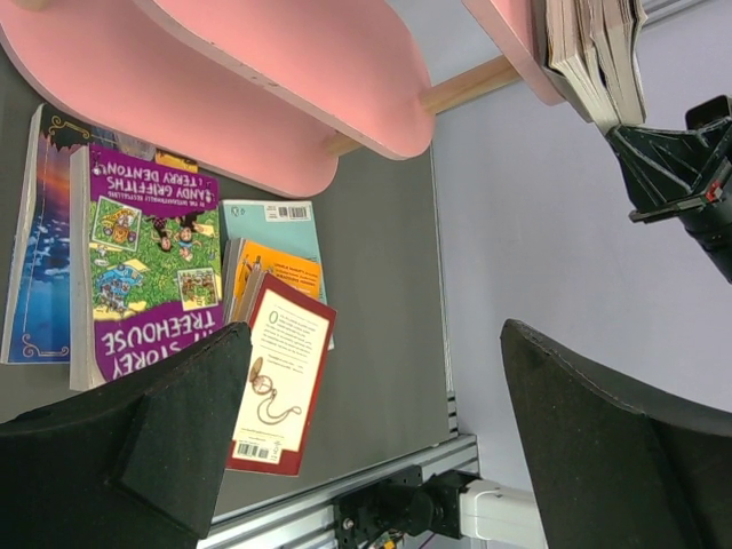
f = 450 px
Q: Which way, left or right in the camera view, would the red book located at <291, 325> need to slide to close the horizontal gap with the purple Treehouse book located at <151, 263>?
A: left
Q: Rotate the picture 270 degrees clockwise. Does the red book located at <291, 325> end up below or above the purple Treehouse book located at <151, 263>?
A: above
